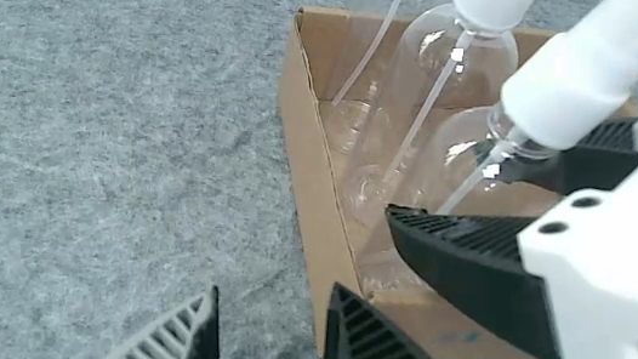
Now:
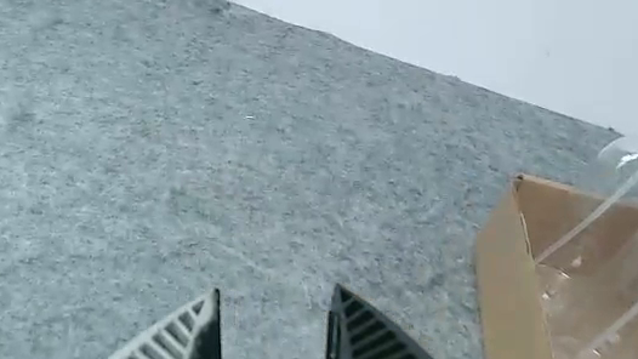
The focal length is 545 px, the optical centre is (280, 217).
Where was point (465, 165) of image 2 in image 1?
[264, 13]
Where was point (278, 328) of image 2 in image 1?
[70, 228]
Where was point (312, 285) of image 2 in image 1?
[105, 174]
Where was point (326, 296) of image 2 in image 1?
[123, 181]
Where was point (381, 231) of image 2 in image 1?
[178, 100]
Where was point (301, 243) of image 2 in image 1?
[87, 131]
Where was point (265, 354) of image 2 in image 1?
[57, 259]
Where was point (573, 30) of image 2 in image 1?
out of view
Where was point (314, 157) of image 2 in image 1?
[93, 32]
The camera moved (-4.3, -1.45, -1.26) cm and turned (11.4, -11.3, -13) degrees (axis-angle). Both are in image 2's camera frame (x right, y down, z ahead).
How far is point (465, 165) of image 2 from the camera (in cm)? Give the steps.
Same point in image 1: (264, 13)
Lens distortion: small
Without the rotation = (264, 13) rotated by (-11.4, 11.3, 13) degrees = (403, 140)
Disparity in x = 403 - 465 = -62 px
Pixels from centre = 403 - 280 = 123 px
Depth = (focal length * move right - pixels from centre * move ahead) / disparity = (545 * (-4.3) - 123 * (-1.26)) / (-62) = (-2343.5 - (-154.98)) / (-62) = -2188.52 / (-62) = 35.3 cm
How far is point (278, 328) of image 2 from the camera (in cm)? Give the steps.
Same point in image 1: (70, 228)
Lens distortion: small
Without the rotation = (70, 228) rotated by (-11.4, 11.3, 13) degrees = (174, 300)
Disparity in x = 174 - 278 = -104 px
Pixels from centre = 174 - 280 = -106 px
Depth = (focal length * move right - pixels from centre * move ahead) / disparity = (545 * (-4.3) - (-106) * (-1.26)) / (-104) = (-2343.5 - 133.56) / (-104) = -2477.06 / (-104) = 23.8 cm
